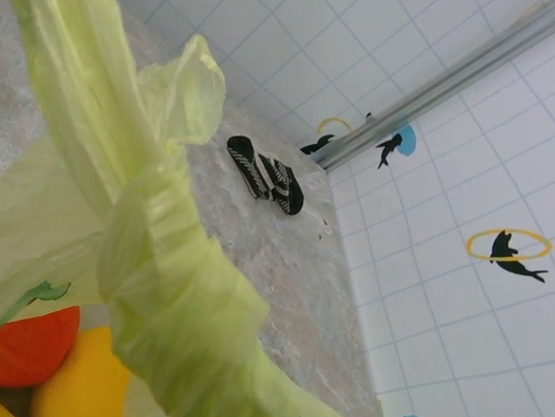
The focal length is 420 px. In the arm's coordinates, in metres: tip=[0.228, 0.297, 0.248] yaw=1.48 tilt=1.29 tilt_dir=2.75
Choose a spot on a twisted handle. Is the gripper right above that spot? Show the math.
Twisted handle: pixel (206, 366)
Where the gripper would land: below the image
Gap right in the image: about -0.026 m
Gap up in the image: about -0.008 m (measured in the arm's xy plane; from this camera angle, the point appears above the landing spot)
Image right, in the arm's axes = (cos(yaw), sin(yaw)) = (cos(1.48), sin(1.48)) = (0.091, 0.996)
Image up, in the arm's axes = (-sin(yaw), cos(yaw)) = (-0.996, 0.091)
Move = gap right * image right + gap up * image up = -0.026 * (0.091, 0.996) + (-0.008) * (-0.996, 0.091) = (0.006, -0.027) m
Goal = tip + move = (0.228, 0.297) + (0.006, -0.027) = (0.234, 0.270) m
Distance to move = sqrt(0.006^2 + (-0.027)^2) = 0.028 m
Lined up (within 0.02 m)? 0.028 >= 0.02, so no
